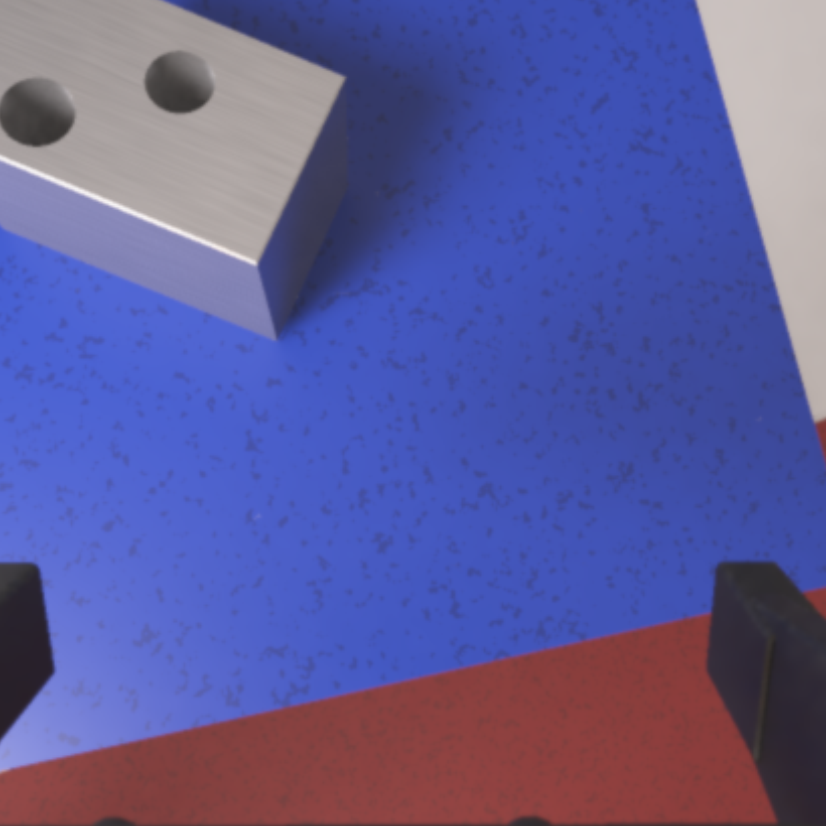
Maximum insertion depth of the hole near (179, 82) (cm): 2.2
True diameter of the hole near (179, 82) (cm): 1.8
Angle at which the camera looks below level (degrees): 75
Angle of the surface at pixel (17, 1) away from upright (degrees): 90
